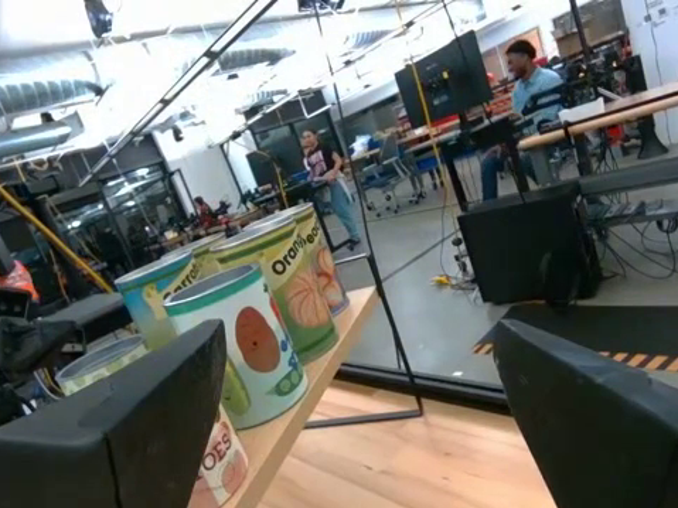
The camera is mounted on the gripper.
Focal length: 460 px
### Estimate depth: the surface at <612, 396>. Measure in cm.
Approximately 7.2 centimetres.

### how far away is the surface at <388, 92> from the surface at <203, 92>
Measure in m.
1.931 metres

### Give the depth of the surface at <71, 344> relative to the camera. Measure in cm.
53.5 centimetres.

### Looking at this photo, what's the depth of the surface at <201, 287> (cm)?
The depth is 30.7 centimetres.

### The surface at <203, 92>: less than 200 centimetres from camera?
no

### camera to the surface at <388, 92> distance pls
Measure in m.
4.879 metres from the camera.

